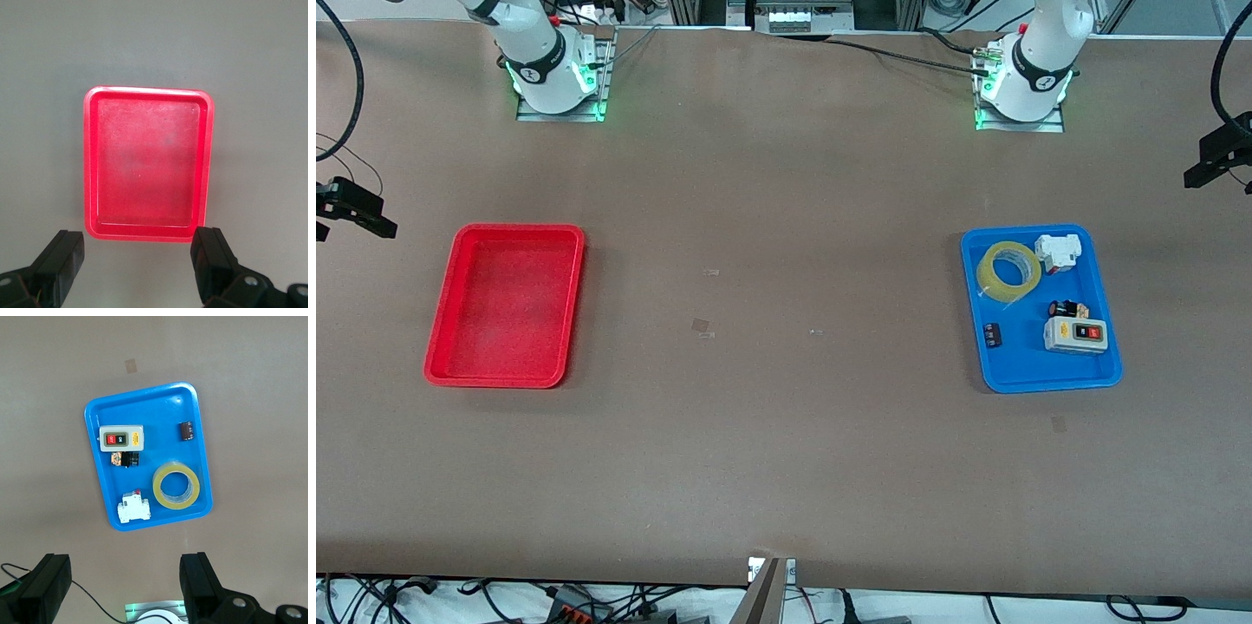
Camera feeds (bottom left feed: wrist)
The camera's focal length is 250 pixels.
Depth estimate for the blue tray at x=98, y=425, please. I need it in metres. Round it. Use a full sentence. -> The camera is separated from the blue tray at x=98, y=425 by 0.59 metres.
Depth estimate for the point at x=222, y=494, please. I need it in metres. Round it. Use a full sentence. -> The camera is separated from the point at x=222, y=494 by 0.66 metres.
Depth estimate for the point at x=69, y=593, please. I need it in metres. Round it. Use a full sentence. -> The camera is separated from the point at x=69, y=593 by 0.69 metres.
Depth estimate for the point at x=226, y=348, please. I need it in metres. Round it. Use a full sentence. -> The camera is separated from the point at x=226, y=348 by 0.59 metres.
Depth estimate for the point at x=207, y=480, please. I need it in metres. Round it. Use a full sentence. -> The camera is separated from the point at x=207, y=480 by 0.62 metres.
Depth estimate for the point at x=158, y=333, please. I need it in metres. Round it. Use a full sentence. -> The camera is separated from the point at x=158, y=333 by 0.57 metres.
